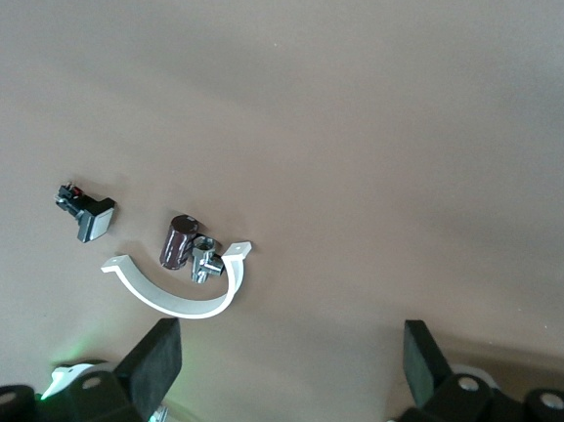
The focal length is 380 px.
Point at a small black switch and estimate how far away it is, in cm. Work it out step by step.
Position in the image: (88, 218)
Edges: (58, 205), (109, 225)
Apparent size = sqrt((109 - 58)^2 + (225 - 205)^2) = 55 px
True size ≈ 6.0 cm
Depth = focal length * true size / apparent size = 380 * 6.0 / 55 = 41.5 cm
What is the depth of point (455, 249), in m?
0.37
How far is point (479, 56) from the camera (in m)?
0.28
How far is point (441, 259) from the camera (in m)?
0.38
